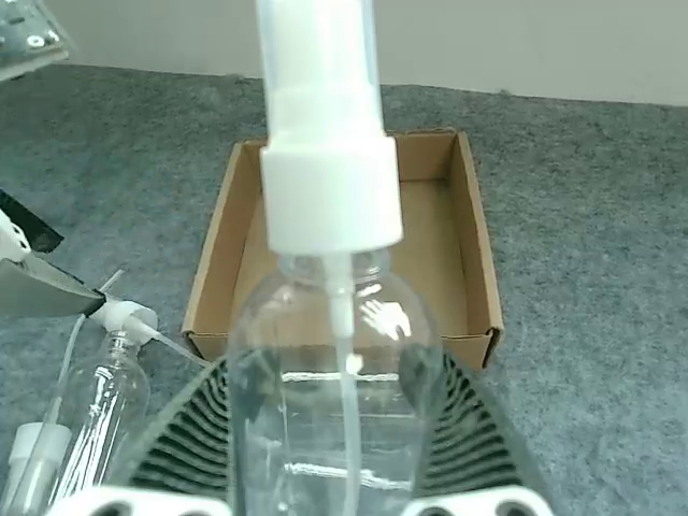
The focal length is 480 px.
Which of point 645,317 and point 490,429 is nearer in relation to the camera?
point 490,429

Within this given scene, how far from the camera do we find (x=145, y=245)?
328mm

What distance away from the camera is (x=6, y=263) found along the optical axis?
18.7 centimetres

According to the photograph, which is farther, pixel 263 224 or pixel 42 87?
pixel 42 87

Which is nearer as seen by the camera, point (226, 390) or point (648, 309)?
point (226, 390)

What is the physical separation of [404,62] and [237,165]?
0.619ft

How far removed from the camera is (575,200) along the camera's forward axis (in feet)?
1.07

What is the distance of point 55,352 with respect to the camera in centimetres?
27.9

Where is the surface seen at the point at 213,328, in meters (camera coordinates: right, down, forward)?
(-0.075, 0.037, 0.256)

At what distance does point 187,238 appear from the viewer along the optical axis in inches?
12.98

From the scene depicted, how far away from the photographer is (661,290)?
10.83 inches

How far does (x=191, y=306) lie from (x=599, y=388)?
0.21 meters

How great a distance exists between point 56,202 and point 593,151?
0.40m

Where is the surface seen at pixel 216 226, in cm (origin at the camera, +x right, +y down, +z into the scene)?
(-7.9, -1.8, 27.7)

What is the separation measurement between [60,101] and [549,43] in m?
0.43

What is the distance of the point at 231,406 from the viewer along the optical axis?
0.10m

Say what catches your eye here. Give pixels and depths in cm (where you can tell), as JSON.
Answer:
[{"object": "upright clear bottle", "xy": [333, 354]}, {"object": "box", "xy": [430, 247], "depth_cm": 30.6}]

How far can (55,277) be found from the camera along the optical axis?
21.9cm
